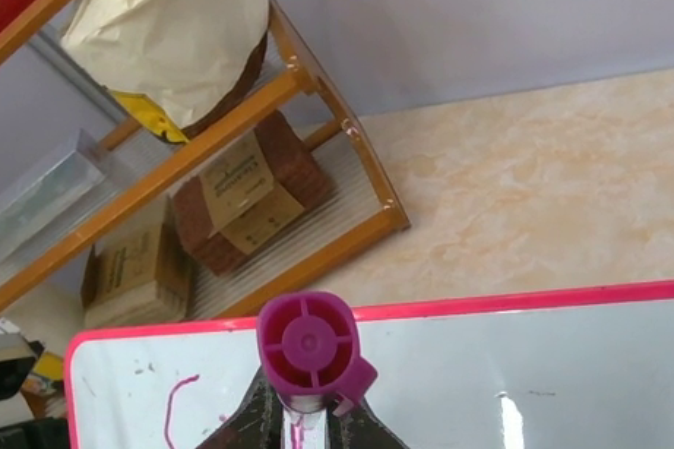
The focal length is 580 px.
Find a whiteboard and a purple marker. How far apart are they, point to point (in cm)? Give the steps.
Whiteboard: pixel (652, 392), depth ≈ 17.8 cm
Purple marker: pixel (315, 366), depth ≈ 9.6 cm
Difference across the image ≈ 10.6 cm
Depth difference = 17.8 - 9.6 = 8.2 cm
Total distance = √(difference across the image² + depth difference²) = √(10.6² + 8.2²) = 13.4 cm
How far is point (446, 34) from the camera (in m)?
0.52
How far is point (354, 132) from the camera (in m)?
0.53
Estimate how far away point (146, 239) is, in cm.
59.4
